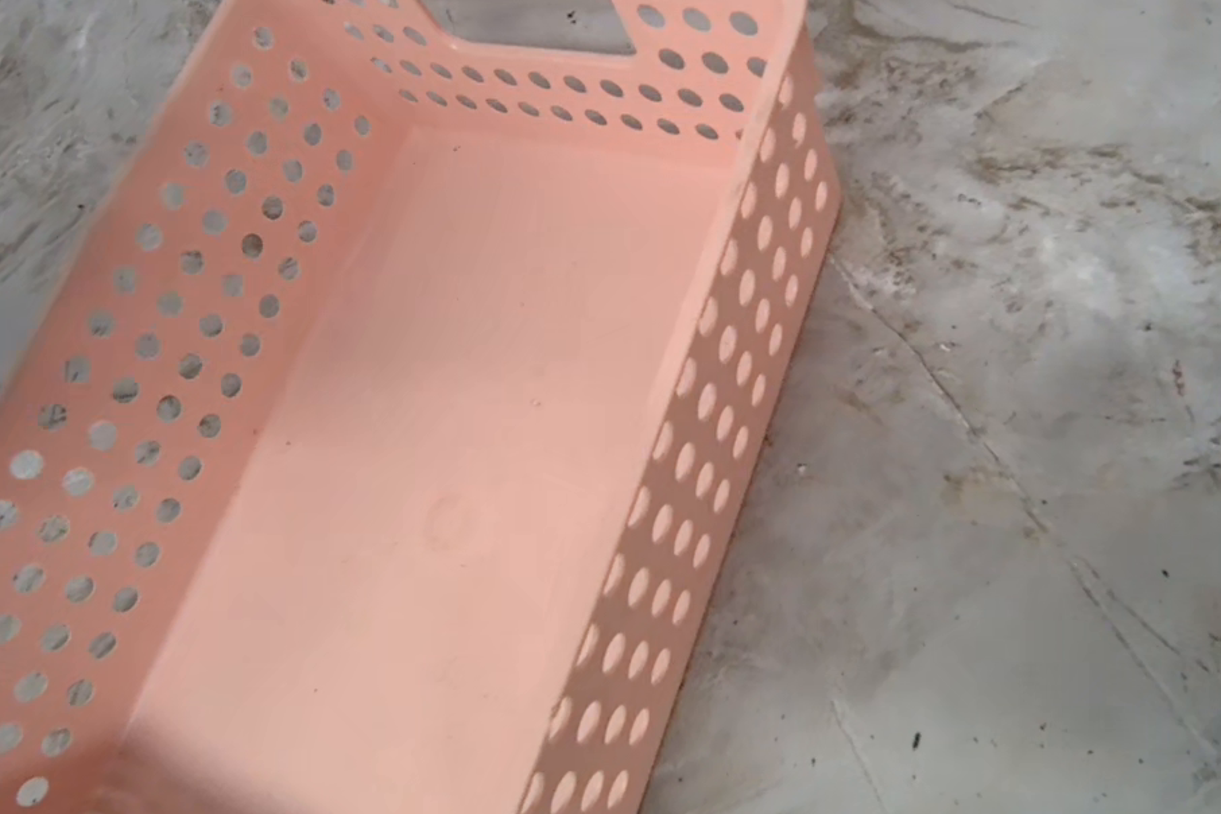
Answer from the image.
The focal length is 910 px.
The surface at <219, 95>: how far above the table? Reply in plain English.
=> Relative to the table, the height of the surface at <219, 95> is 7.1 centimeters.
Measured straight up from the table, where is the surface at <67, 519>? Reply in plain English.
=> Measured up from the table, the surface at <67, 519> is at 5.1 centimeters.
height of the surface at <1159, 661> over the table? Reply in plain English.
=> Relative to the table, the height of the surface at <1159, 661> is 0.0 centimeters.
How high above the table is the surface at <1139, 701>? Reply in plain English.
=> Measured up from the table, the surface at <1139, 701> is at 0.0 centimeters.
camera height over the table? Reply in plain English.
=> The camera is 24.5 centimeters above the table.
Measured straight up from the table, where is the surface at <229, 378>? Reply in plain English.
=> Relative to the table, the height of the surface at <229, 378> is 2.3 centimeters.
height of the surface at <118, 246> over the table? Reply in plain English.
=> The surface at <118, 246> is 7.5 centimeters above the table.
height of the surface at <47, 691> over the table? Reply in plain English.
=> Measured up from the table, the surface at <47, 691> is at 3.2 centimeters.
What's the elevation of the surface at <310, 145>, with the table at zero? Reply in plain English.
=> Measured up from the table, the surface at <310, 145> is at 3.7 centimeters.
